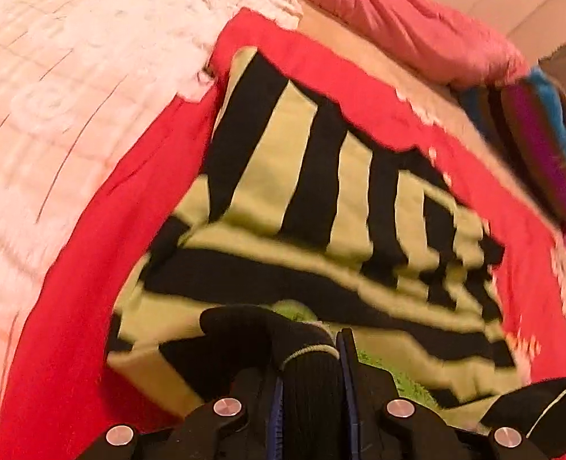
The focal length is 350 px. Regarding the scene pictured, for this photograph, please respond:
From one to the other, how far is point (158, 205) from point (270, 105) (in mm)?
132

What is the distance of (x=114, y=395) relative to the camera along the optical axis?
15.6 centimetres

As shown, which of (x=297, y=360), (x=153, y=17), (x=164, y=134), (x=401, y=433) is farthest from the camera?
(x=153, y=17)

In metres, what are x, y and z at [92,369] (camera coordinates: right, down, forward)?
(-0.104, 0.071, 0.157)

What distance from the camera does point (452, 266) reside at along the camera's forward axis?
0.35 meters

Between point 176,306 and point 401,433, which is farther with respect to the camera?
point 176,306

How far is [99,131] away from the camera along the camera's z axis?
9.96 inches

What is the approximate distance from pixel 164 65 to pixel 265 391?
1.151ft

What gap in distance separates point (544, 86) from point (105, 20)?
0.88 meters

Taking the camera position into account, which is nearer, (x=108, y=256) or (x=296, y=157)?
(x=108, y=256)

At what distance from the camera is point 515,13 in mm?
1957

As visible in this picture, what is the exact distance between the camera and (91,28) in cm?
30.8

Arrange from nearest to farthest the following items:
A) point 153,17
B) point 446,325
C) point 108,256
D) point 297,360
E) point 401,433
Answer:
point 401,433 → point 297,360 → point 108,256 → point 446,325 → point 153,17

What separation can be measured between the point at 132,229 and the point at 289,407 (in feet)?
0.56

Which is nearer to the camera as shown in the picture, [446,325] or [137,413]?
[137,413]

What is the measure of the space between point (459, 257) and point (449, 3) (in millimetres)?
2691

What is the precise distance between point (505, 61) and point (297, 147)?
2.826ft

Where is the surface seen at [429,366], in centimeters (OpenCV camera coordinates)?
(12.1, 11.3, 25.7)

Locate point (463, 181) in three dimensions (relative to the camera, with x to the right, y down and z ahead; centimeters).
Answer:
(30.0, -8.5, 52.7)

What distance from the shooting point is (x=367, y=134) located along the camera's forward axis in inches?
16.82

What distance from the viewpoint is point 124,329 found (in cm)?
17.5

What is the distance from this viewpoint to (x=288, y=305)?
0.777 feet

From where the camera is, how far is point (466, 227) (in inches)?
15.10
